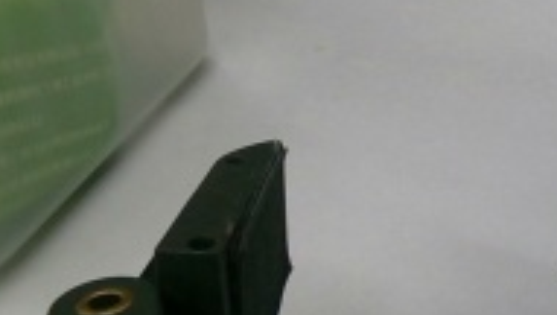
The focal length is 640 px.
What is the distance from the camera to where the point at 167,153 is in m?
0.202

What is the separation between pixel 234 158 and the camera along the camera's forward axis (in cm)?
9.9

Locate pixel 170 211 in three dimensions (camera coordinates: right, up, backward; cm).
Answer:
(-2.9, -1.5, -18.2)

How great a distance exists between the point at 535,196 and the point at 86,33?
0.127 m

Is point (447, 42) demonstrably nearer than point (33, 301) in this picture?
No

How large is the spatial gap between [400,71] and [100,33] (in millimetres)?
96

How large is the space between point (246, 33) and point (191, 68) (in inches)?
1.35

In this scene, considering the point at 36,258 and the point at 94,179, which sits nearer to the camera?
the point at 36,258

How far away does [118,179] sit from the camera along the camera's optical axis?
197 mm

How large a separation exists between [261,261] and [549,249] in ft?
0.308

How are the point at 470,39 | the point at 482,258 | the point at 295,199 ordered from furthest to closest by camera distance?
1. the point at 470,39
2. the point at 295,199
3. the point at 482,258

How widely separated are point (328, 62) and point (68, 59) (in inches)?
3.52

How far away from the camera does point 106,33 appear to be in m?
0.183

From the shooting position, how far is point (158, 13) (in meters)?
0.201

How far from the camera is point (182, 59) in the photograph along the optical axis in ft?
0.722

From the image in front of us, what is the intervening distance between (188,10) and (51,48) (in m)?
0.059

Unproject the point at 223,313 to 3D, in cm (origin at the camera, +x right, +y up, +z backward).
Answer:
(-0.6, -1.8, -7.5)

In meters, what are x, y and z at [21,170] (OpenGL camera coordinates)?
(-0.062, -0.003, -0.168)

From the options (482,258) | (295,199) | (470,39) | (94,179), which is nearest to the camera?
(482,258)

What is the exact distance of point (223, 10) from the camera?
26.7 cm

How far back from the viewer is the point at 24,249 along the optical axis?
0.594 ft

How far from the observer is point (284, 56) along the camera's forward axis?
0.768 feet

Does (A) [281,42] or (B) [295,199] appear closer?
(B) [295,199]
